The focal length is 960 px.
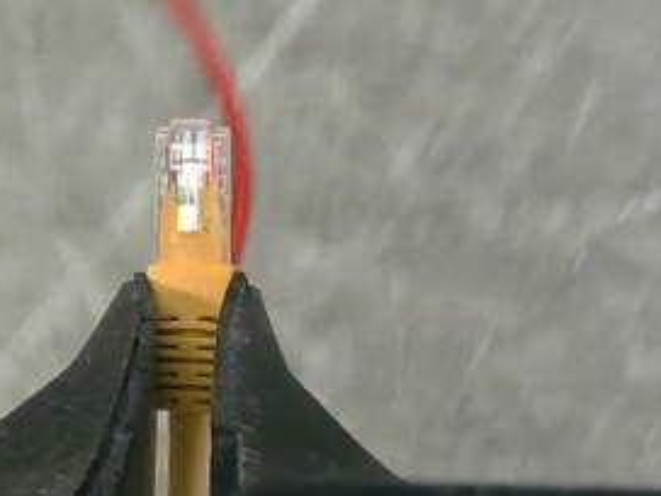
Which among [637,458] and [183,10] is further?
[637,458]

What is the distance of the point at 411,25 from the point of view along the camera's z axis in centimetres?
39.0

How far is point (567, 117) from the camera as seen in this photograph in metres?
0.412

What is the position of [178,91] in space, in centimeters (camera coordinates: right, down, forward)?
(-5.8, -5.9, 35.7)

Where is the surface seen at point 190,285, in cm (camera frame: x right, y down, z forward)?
(-2.1, 0.5, 14.0)

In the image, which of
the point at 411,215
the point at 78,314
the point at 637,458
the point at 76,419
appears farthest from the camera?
the point at 637,458

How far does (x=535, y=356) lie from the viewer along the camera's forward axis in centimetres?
40.1

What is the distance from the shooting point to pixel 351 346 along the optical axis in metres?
0.374

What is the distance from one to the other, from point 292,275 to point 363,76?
0.085m

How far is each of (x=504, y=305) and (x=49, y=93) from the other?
0.198 metres

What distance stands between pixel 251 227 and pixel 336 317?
1.89 inches

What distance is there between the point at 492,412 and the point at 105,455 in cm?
32.5

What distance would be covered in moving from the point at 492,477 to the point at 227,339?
0.968 feet

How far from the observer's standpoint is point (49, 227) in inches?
13.32

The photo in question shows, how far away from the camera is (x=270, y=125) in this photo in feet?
1.209

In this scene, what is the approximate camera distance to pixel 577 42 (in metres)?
0.416

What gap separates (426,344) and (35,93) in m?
0.179

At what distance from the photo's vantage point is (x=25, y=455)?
0.266 ft

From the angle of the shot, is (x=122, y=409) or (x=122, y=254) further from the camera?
(x=122, y=254)

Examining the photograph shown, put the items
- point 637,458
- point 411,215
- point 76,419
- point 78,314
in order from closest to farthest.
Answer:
point 76,419 < point 78,314 < point 411,215 < point 637,458

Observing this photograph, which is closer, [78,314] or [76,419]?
[76,419]

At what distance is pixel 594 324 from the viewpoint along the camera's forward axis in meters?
0.411

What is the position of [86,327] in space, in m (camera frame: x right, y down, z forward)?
(-0.089, 0.029, 0.341)
